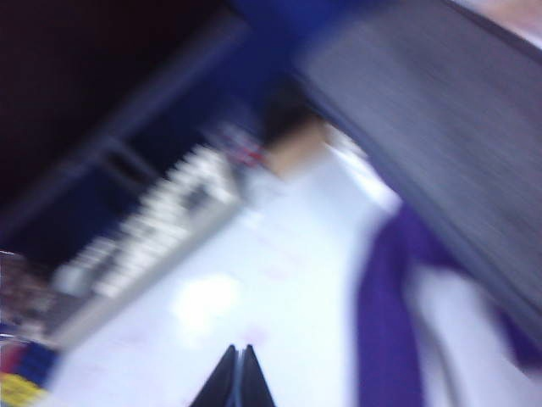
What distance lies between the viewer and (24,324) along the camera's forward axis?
2.275ft

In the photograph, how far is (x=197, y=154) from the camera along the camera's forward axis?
654 mm

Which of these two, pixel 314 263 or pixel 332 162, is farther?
pixel 332 162

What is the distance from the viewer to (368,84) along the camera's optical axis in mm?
321

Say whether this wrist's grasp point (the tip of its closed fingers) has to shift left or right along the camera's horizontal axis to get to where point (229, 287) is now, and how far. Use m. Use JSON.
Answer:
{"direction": "left", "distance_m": 0.044}

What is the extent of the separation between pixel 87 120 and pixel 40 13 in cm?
13.1

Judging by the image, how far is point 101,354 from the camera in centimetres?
52.4

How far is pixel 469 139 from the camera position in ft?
0.722

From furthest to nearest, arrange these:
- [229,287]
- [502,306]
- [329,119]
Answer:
[229,287]
[329,119]
[502,306]

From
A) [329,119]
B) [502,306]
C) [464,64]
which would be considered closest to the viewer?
[502,306]

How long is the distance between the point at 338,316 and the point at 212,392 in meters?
0.247

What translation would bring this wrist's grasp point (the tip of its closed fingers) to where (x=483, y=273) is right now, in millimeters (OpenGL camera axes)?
(100, 6, -74)

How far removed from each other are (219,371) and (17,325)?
776 millimetres

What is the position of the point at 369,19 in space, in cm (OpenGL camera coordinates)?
(9.6, 18.6, -39.5)

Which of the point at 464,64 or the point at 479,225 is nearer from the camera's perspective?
the point at 479,225

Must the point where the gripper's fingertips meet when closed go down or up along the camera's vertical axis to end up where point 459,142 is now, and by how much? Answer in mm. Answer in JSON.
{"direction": "up", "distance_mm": 71}

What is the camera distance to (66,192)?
27.47 inches

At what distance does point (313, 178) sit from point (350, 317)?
0.767 feet

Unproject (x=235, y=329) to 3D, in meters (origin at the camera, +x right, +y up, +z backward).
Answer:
(-0.040, -0.125, -0.381)

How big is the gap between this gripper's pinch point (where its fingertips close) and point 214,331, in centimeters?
32.5

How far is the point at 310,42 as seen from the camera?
0.598 metres

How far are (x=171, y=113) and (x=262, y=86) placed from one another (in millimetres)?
156

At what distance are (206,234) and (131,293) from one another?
140mm

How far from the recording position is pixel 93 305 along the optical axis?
1.861ft

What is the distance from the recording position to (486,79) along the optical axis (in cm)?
24.2

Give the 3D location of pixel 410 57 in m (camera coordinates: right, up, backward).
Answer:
(0.107, 0.115, -0.308)
